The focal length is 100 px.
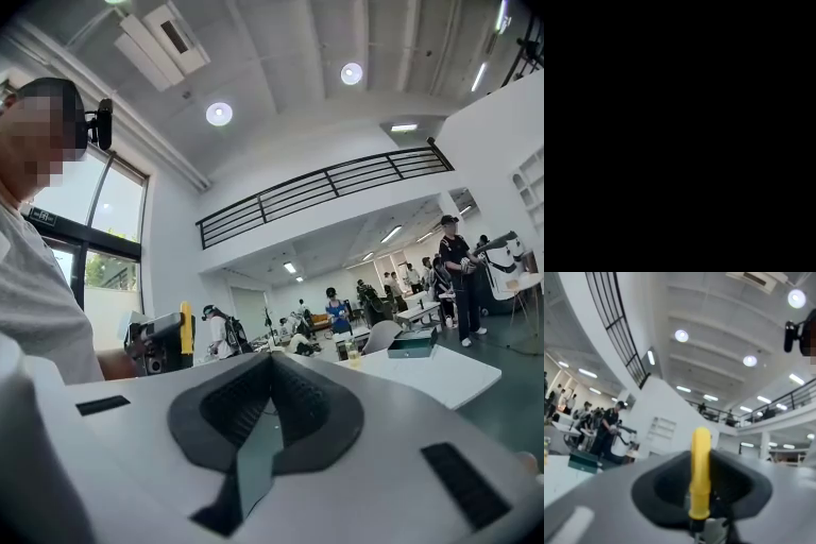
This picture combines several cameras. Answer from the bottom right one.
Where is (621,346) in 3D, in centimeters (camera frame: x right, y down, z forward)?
(-189.9, -185.3, 280.9)

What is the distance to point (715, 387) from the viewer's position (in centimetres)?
784.9

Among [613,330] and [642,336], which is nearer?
[613,330]

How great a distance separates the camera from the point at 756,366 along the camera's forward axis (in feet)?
15.702

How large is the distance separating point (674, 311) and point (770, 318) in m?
4.260

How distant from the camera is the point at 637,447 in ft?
11.784

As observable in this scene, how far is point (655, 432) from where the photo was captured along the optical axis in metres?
4.189

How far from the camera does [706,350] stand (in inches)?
207.10

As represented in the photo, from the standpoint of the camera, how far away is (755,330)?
3077mm

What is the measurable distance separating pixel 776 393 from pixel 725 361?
4.044 metres

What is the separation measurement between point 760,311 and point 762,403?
6490 mm

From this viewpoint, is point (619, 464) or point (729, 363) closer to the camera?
point (619, 464)

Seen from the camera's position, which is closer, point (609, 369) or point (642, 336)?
point (609, 369)

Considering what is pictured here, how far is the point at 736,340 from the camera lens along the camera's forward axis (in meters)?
3.969

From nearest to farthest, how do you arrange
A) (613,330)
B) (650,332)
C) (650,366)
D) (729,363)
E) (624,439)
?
(613,330) → (624,439) → (650,332) → (729,363) → (650,366)

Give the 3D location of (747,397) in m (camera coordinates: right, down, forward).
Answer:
(4.278, -0.618, 5.711)

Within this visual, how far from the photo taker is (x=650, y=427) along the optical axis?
4.245m

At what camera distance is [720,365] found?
583.4 cm

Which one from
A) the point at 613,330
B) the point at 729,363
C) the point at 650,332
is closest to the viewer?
the point at 613,330

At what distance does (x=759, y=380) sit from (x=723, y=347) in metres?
2.774

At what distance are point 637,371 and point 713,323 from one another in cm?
397.7

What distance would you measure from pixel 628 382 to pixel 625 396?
20.80 inches

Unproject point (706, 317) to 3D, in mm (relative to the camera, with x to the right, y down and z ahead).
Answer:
(1018, -4041, 3565)
